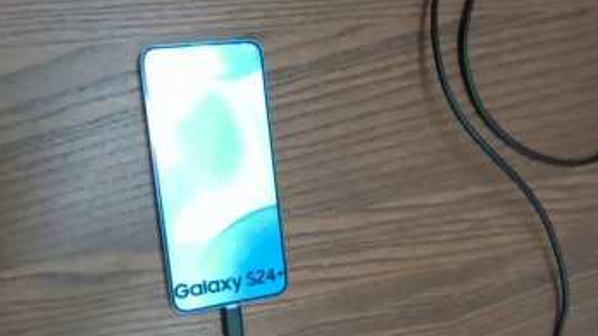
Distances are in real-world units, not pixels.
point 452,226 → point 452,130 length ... 2.7 inches
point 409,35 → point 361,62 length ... 1.7 inches
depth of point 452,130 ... 16.5 inches
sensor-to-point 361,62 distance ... 15.3 inches
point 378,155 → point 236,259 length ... 4.8 inches
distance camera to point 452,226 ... 16.4 inches
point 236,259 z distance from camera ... 13.3 inches
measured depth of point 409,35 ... 15.9 inches
